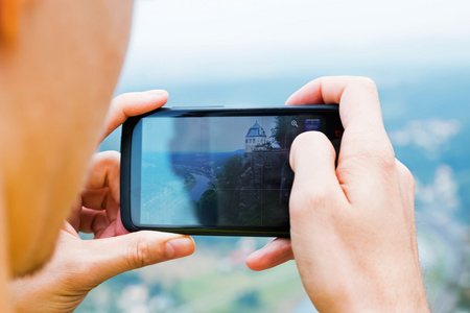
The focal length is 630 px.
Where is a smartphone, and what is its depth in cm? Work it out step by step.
Pixel: (215, 168)
Opposite edges: (121, 189), (341, 137)
Span in pixels = sqrt((341 - 121)**2 + (189 - 137)**2) = 226 px
True span ~ 14.3 cm
Distance = focal length * true span / span in pixels = 630 * 14.3 / 226 = 39.9 cm
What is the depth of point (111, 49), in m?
0.243
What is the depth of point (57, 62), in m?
0.231
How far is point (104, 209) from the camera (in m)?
0.459
